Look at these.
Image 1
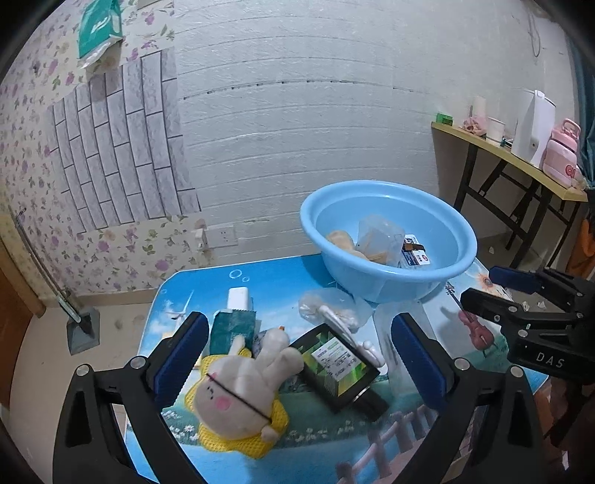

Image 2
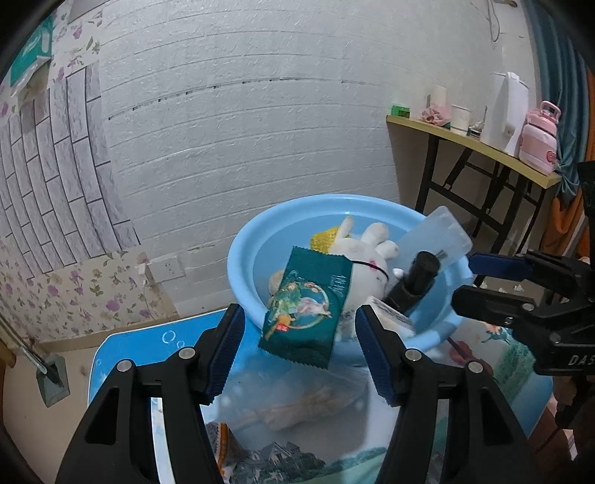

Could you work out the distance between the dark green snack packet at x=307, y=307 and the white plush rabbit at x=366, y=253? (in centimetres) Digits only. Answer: 8
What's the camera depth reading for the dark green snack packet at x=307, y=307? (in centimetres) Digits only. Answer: 14
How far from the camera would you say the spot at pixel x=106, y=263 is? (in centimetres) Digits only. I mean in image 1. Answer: 78
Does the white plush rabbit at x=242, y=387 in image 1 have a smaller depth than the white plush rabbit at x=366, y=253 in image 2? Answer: Yes.
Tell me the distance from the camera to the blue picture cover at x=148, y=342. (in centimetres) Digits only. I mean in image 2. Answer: 23
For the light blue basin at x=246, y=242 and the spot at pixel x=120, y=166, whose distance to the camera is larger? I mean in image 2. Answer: spot at pixel x=120, y=166
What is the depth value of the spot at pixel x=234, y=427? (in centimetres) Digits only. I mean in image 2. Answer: 16
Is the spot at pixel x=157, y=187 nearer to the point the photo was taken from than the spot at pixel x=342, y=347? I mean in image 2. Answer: No.
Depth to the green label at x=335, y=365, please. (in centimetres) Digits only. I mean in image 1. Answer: 20
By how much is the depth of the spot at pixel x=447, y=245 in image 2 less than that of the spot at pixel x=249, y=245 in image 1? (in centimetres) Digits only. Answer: 69
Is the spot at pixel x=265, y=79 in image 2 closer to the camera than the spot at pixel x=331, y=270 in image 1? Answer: No.
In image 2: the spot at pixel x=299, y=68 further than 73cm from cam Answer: No.
